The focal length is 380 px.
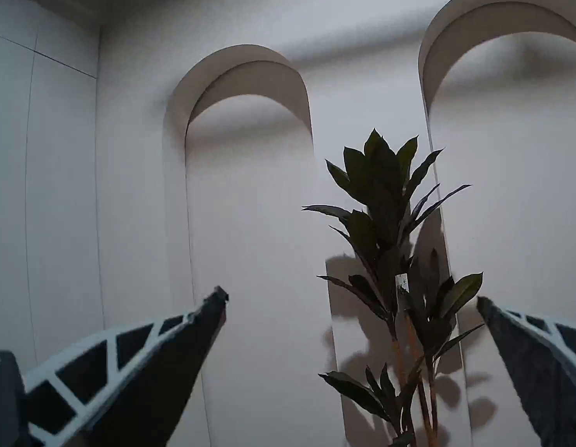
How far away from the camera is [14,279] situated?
1588 millimetres

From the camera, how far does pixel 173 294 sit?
1.896 m

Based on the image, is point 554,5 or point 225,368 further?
point 225,368

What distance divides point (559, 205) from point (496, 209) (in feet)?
0.856

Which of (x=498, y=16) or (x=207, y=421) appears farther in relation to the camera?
(x=207, y=421)

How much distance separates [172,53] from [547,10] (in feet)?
6.040

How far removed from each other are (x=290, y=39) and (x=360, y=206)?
848 millimetres

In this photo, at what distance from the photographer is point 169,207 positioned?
1.955 metres

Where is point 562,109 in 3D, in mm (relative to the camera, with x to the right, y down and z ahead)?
(1153, -481, 1368)

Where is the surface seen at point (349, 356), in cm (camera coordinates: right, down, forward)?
(23.3, 53.6, 151.1)

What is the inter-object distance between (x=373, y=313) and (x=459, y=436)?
57.3cm

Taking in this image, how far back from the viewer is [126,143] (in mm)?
2006

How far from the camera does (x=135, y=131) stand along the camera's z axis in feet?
6.536

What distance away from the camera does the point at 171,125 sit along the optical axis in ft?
6.581

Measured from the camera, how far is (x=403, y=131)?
1462 millimetres

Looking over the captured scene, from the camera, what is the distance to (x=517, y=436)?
1388 mm

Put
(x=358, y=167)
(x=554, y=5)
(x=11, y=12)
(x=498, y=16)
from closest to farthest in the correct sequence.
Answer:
(x=358, y=167)
(x=554, y=5)
(x=498, y=16)
(x=11, y=12)

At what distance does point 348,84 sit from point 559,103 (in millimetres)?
924

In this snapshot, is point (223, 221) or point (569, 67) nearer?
point (569, 67)

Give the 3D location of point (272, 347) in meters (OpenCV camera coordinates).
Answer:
(-0.085, 0.590, 1.838)

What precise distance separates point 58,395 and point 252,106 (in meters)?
1.999

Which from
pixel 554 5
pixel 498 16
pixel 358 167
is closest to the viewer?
pixel 358 167

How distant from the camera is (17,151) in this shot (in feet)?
5.429
